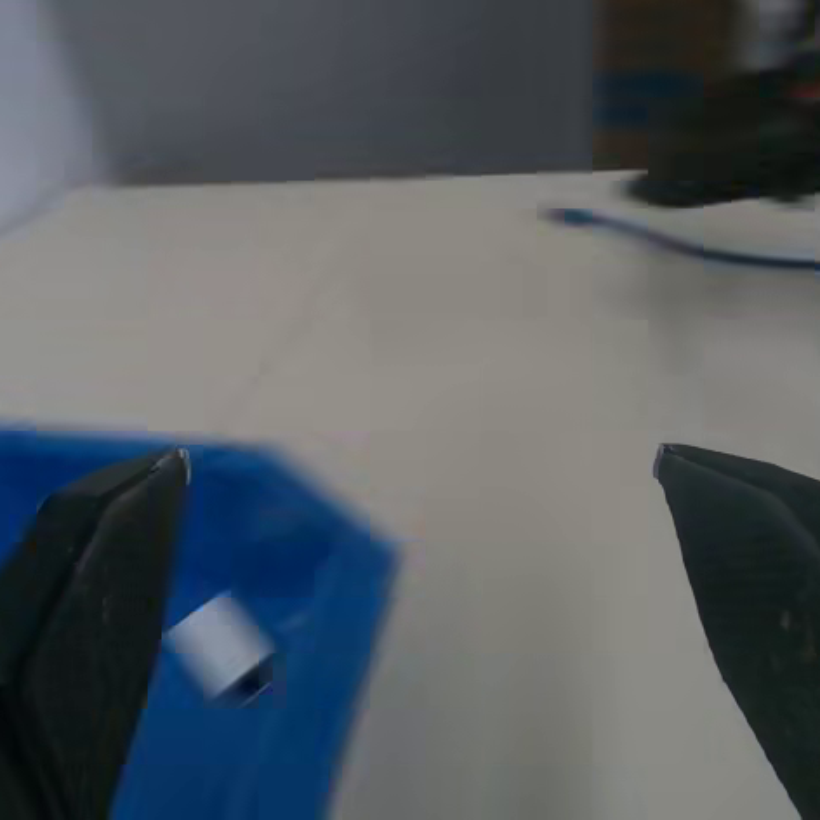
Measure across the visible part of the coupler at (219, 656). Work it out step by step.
Real size: about 2.9 cm
Endpoints: (193, 678), (258, 626)
Apparent size = sqrt((258 - 193)^2 + (678 - 626)^2) = 83 px
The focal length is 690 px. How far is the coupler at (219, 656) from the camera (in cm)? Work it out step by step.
Depth = focal length * real size / apparent size = 690 * 2.9 / 83 = 24.1 cm
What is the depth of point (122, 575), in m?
0.076
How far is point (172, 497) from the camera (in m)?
0.097
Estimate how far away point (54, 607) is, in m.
0.062
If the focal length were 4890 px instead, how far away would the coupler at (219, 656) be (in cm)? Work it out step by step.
Depth = focal length * real size / apparent size = 4890 * 2.9 / 83 = 170.9 cm
